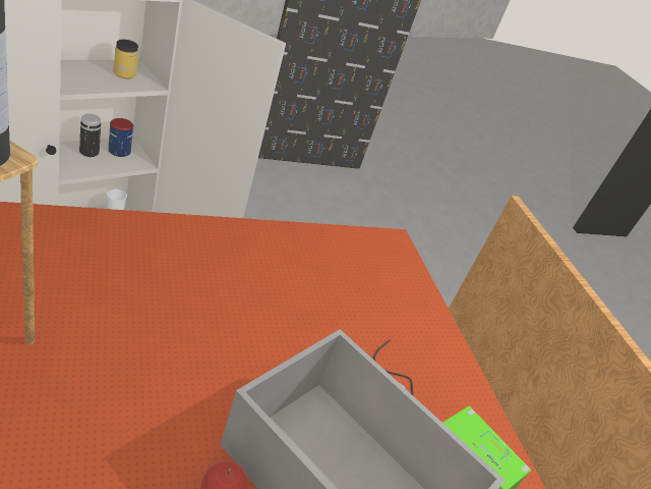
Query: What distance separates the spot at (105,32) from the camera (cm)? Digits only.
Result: 187.6
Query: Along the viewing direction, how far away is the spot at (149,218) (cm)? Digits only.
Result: 117.0
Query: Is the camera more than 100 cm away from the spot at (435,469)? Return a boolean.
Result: false
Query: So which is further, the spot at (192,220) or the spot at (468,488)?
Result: spot at (192,220)
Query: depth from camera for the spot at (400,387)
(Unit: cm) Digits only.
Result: 85.0
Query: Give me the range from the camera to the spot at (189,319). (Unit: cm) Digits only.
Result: 100.1
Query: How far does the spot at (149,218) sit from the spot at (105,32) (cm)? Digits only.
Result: 98.7
